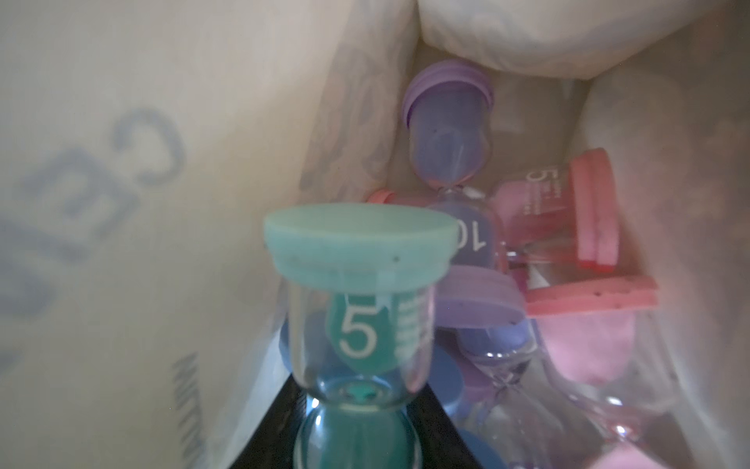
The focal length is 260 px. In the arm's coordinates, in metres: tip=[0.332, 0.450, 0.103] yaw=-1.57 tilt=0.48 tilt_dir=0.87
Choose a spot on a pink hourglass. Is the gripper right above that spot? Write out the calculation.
Pink hourglass: at (608, 364)
Spot straight below the gripper: (364, 384)
Offset right in the picture: about 0.080 m
Offset up in the picture: about 0.010 m
Picture right, in the arm's axes = (cos(yaw), sin(yaw)) = (cos(-1.57), sin(-1.57)) = (0.001, -1.000)
Picture up, in the arm's axes = (-sin(yaw), cos(yaw)) = (1.000, 0.001)
Move = offset right * picture right + offset up * picture up = 0.080 * (0.001, -1.000) + 0.010 * (1.000, 0.001) = (0.010, -0.080) m
New position = tip + move = (0.332, 0.450) + (0.010, -0.080) = (0.342, 0.370) m
Distance to move = sqrt(0.010^2 + (-0.080)^2) = 0.081 m
Lined up (within 0.02 m)? 0.081 >= 0.02, so no
